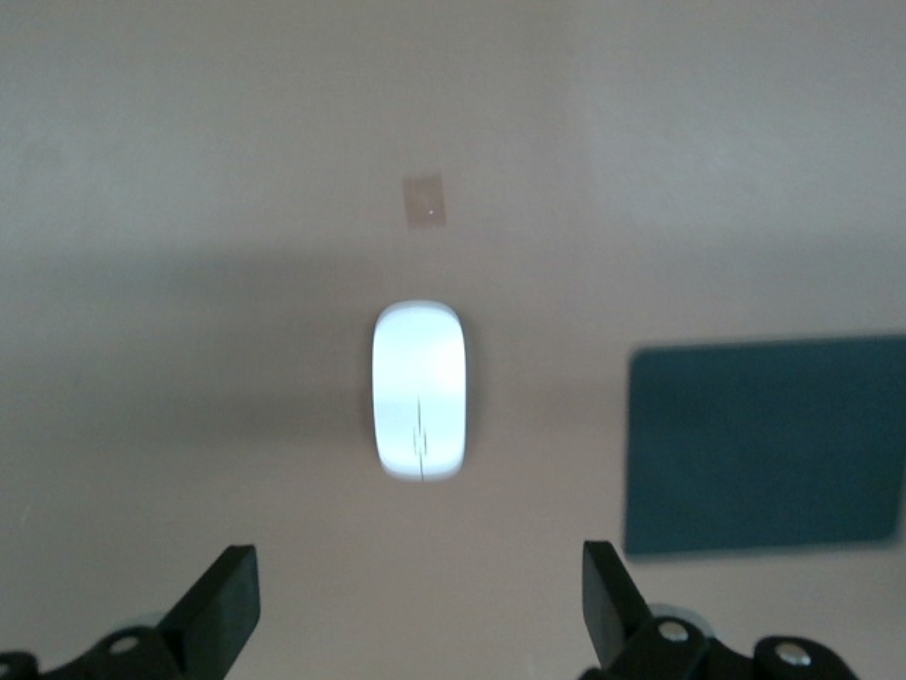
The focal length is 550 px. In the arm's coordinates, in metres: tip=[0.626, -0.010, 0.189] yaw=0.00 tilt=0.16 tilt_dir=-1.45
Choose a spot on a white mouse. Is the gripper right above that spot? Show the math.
White mouse: at (419, 343)
Spot straight below the gripper: (435, 372)
Gap right in the image ≈ -0.010 m
Gap up in the image ≈ 0.018 m
Image right, in the arm's axes = (cos(yaw), sin(yaw)) = (cos(0.00), sin(0.00)) = (1.000, 0.000)
Image up, in the arm's axes = (-sin(yaw), cos(yaw)) = (0.000, 1.000)
Move = gap right × image right + gap up × image up = -0.010 × (1.000, 0.000) + 0.018 × (0.000, 1.000) = (-0.010, 0.018) m
New position = tip + move = (0.626, -0.010) + (-0.010, 0.018) = (0.616, 0.008) m
Length of the move = √((-0.010)² + 0.018²) = 0.021 m
Lined up (within 0.02 m)? 0.021 ≥ 0.02, so no
